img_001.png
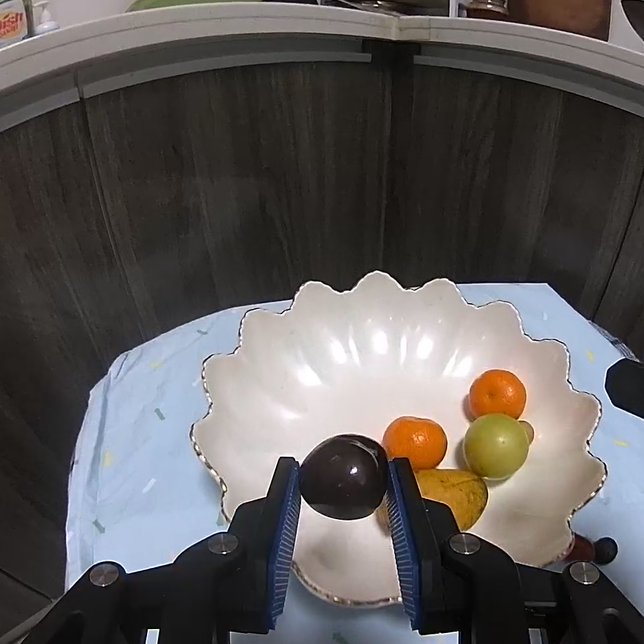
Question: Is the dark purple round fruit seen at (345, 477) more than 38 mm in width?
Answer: no

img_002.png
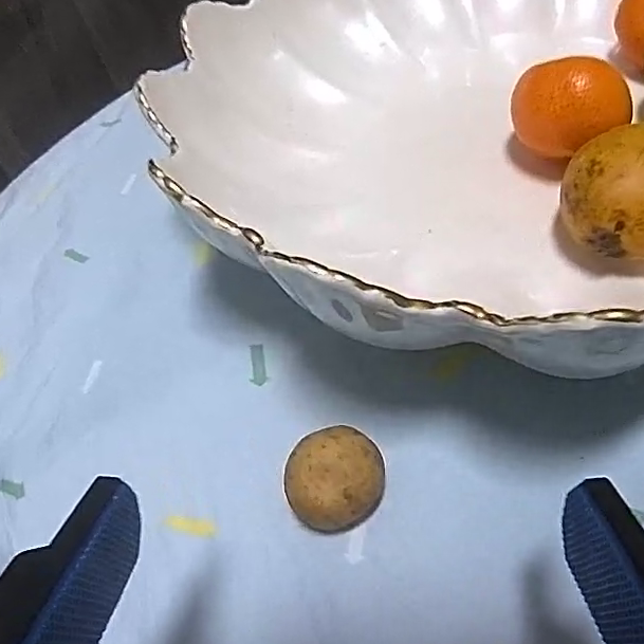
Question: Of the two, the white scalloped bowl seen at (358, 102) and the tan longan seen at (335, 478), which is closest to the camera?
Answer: the tan longan

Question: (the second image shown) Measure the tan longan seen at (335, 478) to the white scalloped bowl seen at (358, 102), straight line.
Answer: about 183 mm

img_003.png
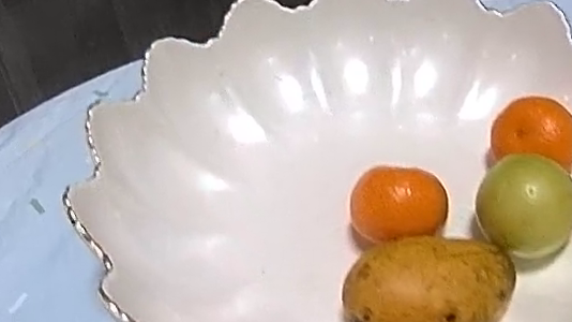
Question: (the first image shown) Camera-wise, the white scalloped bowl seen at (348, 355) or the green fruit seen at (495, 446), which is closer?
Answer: the green fruit

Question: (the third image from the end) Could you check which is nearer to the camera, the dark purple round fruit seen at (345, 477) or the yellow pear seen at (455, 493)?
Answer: the dark purple round fruit

